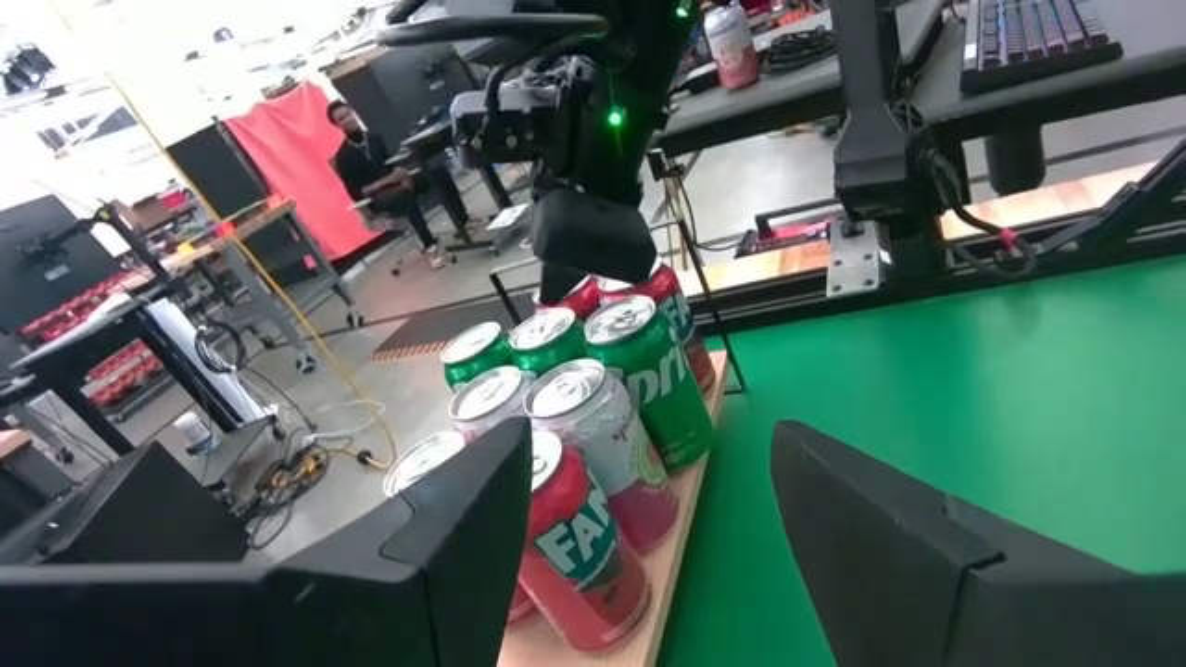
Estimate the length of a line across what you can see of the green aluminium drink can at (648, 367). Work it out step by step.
True size ≈ 12.9 cm
Edge pixels: (606, 306), (706, 451)
Apparent size = sqrt((706 - 606)^2 + (451 - 306)^2) = 176 px
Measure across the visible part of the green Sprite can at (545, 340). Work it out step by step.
True size ≈ 5.4 cm
Edge pixels: (511, 356), (579, 325)
Apparent size = sqrt((579 - 511)^2 + (356 - 325)^2) = 75 px
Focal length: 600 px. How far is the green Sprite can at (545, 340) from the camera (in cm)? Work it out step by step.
Distance from the camera = focal length * true size / apparent size = 600 * 5.4 / 75 = 43.2 cm
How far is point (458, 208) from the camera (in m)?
4.523
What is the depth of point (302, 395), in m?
3.557
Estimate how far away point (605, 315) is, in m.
0.418
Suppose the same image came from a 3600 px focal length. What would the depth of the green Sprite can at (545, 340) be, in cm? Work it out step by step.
Distance from the camera = focal length * true size / apparent size = 3600 * 5.4 / 75 = 259.2 cm
